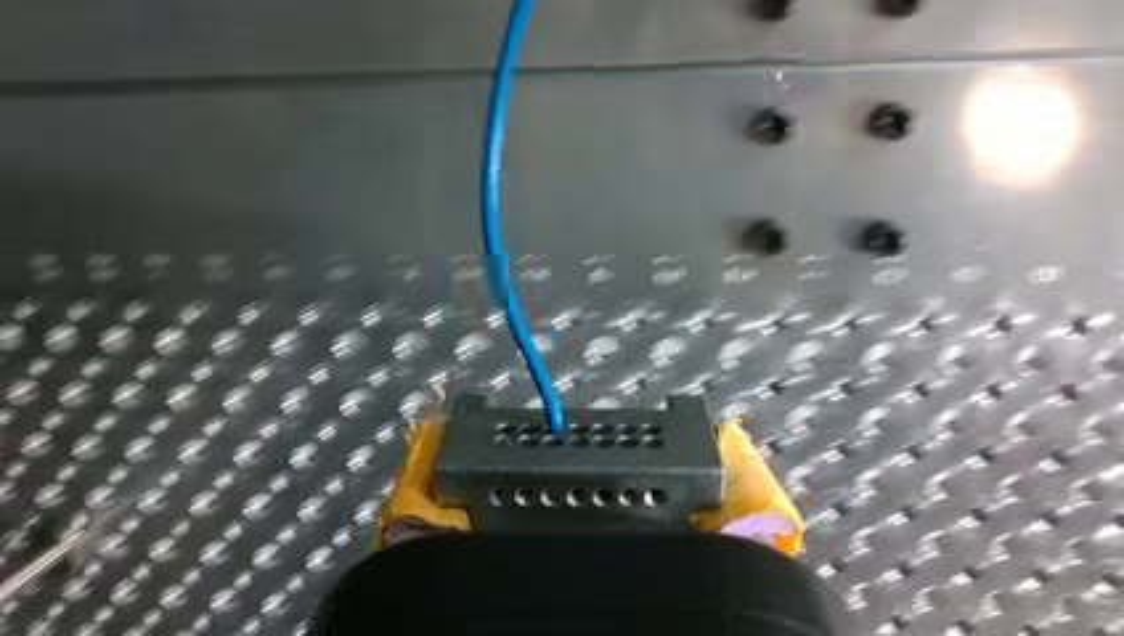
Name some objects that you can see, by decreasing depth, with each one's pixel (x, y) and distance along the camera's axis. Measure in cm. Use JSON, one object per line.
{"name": "thin metal rod", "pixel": [56, 555], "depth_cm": 28.4}
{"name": "black bolt", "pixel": [764, 237], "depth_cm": 22.2}
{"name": "black bolt", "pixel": [881, 239], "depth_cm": 21.8}
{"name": "black bolt", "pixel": [770, 125], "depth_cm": 21.2}
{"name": "black bolt", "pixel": [886, 120], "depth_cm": 20.8}

